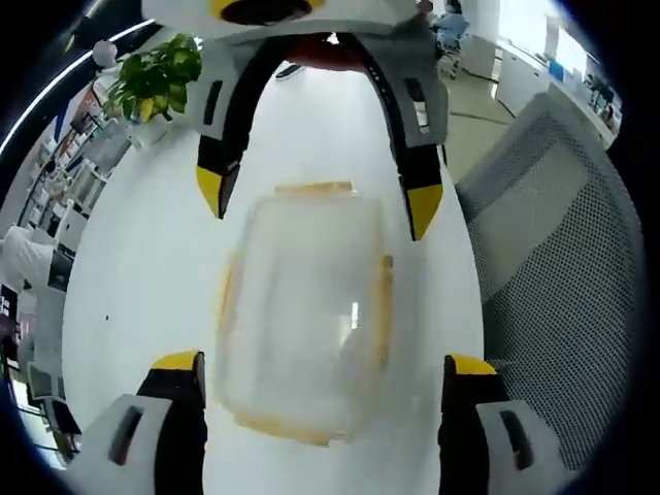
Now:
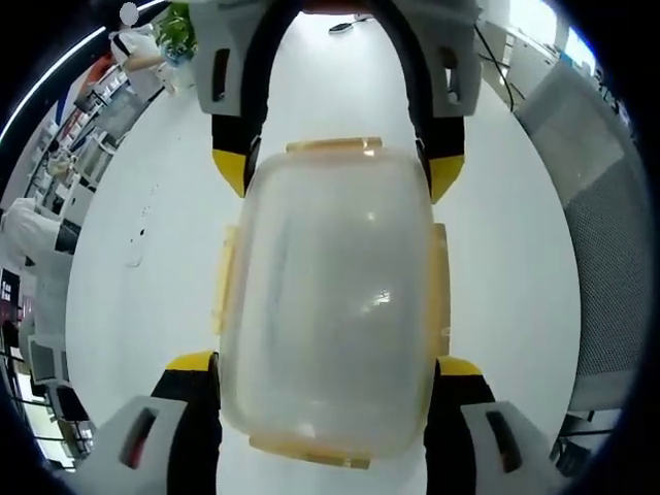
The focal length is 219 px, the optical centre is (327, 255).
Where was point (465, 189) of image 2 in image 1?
[313, 343]
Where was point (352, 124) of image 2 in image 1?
[229, 251]
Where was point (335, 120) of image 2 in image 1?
[219, 243]
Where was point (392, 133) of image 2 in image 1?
[258, 266]
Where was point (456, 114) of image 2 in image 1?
on the gripper
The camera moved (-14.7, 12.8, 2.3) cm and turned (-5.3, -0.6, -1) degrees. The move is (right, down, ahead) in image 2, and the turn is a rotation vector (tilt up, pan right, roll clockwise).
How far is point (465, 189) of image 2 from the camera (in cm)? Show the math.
Match in image 1: (313, 343)
Lens distortion: too large to triangulate
Depth by eye ≈ 17.5 cm
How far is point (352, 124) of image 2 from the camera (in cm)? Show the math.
Match in image 1: (229, 251)
Lens distortion: too large to triangulate
Depth by eye ≈ 22.8 cm
